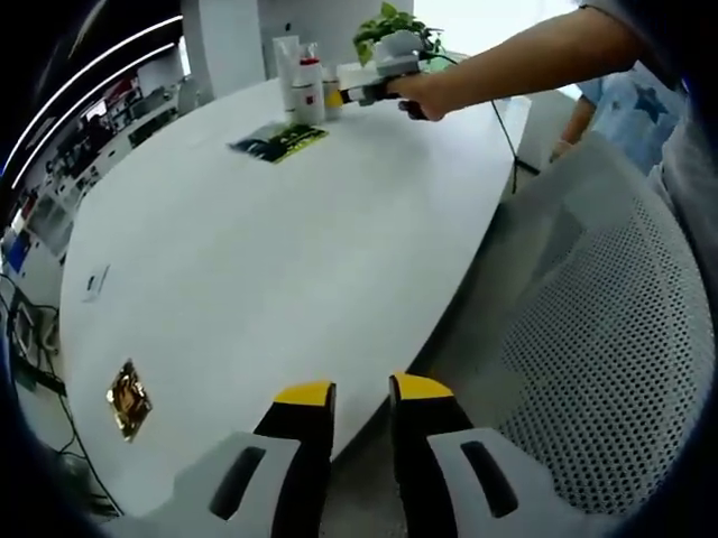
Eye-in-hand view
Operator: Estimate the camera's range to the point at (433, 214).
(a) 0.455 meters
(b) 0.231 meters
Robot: (b) 0.231 meters
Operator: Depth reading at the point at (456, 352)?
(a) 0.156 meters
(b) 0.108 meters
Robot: (a) 0.156 meters
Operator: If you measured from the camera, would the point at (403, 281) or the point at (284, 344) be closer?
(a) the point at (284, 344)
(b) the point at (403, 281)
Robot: (a) the point at (284, 344)
